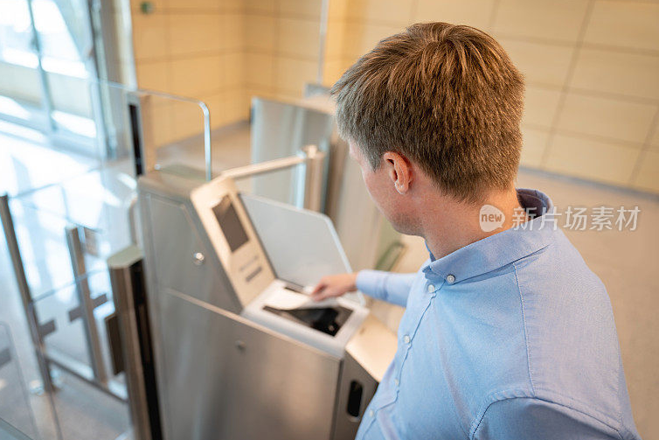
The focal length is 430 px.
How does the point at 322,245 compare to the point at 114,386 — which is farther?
the point at 114,386

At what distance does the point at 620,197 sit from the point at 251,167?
13.3 feet

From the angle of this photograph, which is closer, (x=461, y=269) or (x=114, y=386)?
(x=461, y=269)

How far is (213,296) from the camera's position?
3.89ft

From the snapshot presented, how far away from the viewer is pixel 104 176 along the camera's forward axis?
2323 mm

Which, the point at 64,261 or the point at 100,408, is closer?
the point at 100,408

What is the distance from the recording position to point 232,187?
3.98 ft

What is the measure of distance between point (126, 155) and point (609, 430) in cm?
157

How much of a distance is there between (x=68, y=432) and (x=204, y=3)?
3.91 m

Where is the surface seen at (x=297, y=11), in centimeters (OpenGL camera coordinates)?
(-34, 220, -457)

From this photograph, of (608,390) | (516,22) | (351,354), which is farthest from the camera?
(516,22)

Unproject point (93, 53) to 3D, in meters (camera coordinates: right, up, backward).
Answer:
(-1.95, 1.37, -3.54)

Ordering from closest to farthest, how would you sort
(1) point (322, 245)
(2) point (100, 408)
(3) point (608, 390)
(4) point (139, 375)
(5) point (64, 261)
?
(3) point (608, 390), (1) point (322, 245), (4) point (139, 375), (2) point (100, 408), (5) point (64, 261)

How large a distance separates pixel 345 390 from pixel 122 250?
0.84 metres

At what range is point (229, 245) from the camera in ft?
3.80

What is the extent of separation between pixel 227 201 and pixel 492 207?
29.4 inches

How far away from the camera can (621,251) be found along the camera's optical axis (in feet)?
9.08

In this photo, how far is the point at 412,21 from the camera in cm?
426

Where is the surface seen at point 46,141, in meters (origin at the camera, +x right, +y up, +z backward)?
(-1.94, 0.54, -2.94)

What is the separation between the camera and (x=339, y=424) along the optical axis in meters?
1.14

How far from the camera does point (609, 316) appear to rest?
639 mm

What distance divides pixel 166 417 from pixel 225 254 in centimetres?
78

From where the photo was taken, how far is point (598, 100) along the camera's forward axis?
3.95m
